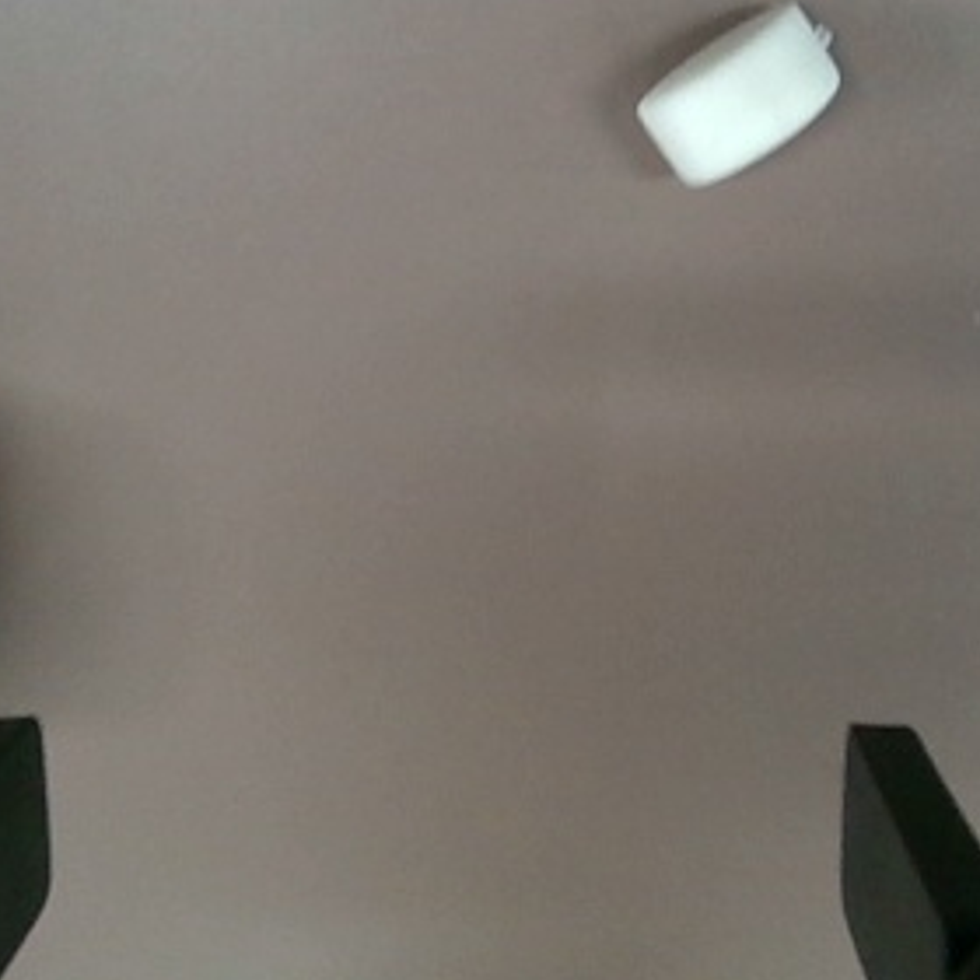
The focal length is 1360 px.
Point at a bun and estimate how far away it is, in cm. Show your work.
Position in the image: (743, 99)
Edge pixels: (664, 155), (829, 31)
Size in pixels = √((829 - 664)² + (155 - 31)²) = 206 px
Physical size ≈ 6.7 cm
Distance = focal length × physical size / size in pixels = 1360 × 6.7 / 206 = 44.2 cm
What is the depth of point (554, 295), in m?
0.48
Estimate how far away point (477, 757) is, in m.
0.53
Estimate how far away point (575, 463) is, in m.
0.50
